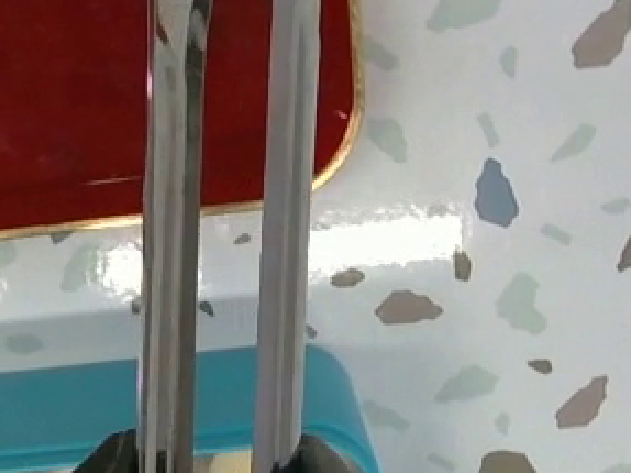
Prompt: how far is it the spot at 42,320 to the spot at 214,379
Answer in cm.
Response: About 6.0 cm, straight-line.

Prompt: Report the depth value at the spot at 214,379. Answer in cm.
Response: That's 26.0 cm.

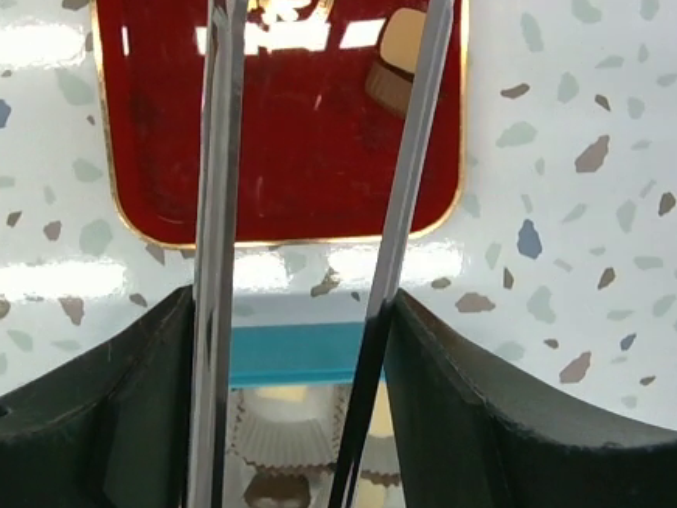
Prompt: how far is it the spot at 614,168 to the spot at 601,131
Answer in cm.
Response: About 2.1 cm, straight-line.

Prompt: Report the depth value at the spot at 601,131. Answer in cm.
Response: That's 31.5 cm.

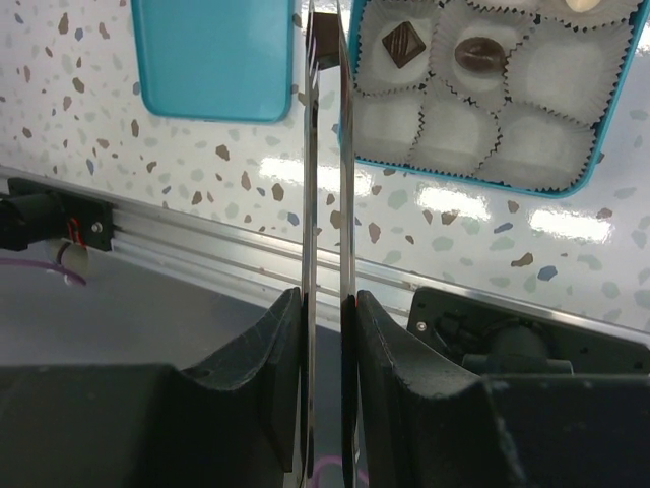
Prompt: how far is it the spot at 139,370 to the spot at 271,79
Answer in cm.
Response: About 39.3 cm, straight-line.

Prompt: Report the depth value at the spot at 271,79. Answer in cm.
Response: That's 38.3 cm.

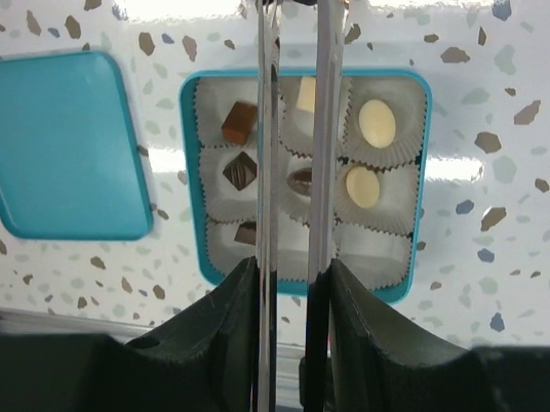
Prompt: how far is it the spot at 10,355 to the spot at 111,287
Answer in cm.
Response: About 47.6 cm, straight-line.

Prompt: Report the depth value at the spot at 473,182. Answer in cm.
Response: That's 33.0 cm.

